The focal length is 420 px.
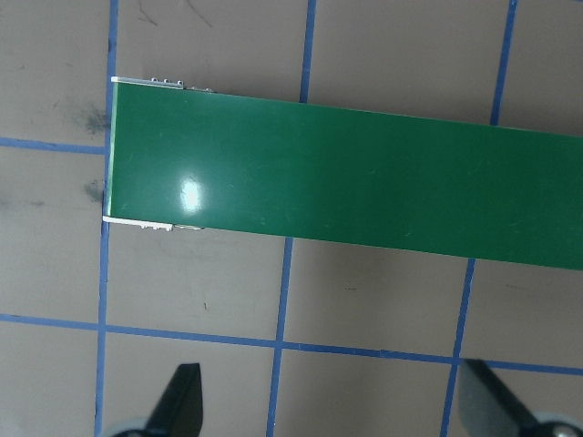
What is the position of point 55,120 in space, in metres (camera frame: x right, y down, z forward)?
(-0.307, -0.122, 0.534)

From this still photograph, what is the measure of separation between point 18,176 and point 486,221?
0.58 metres

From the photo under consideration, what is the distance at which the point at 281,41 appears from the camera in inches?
20.49

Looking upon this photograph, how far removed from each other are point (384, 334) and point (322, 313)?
0.290ft

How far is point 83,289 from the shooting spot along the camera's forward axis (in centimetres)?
56.3

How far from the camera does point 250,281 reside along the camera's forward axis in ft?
1.83

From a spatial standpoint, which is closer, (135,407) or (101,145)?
(101,145)

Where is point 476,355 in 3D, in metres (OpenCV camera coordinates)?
(0.244, 0.189, 0.569)

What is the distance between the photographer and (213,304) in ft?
1.85

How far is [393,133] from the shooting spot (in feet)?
1.53

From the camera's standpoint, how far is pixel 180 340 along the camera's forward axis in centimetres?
57.0

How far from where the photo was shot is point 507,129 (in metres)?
0.46

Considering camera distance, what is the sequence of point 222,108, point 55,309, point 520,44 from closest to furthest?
point 222,108, point 520,44, point 55,309

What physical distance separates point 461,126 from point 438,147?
1.31 inches

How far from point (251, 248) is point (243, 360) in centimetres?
15.6

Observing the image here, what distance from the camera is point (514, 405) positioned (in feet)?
0.37

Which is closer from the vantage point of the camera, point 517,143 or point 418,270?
point 517,143

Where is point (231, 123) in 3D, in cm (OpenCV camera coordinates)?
(-7.2, -10.2, 46.4)

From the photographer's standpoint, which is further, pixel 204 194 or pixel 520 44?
pixel 520 44

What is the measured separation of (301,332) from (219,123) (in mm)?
293

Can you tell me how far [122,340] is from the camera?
57.1 cm

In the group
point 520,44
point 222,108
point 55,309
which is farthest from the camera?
point 55,309

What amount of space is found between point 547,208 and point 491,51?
20.5 cm
